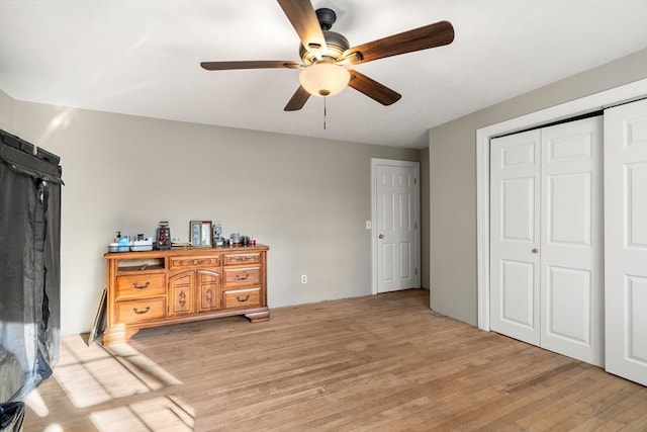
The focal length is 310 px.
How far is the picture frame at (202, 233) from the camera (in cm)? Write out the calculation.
Endpoints: (200, 220), (200, 246)
Actual size ≈ 31.9 cm
Size in pixels = 246 - 220 = 26 px
Distance = focal length · actual size / size in pixels = 310 · 31.9 / 26 = 380.3 cm
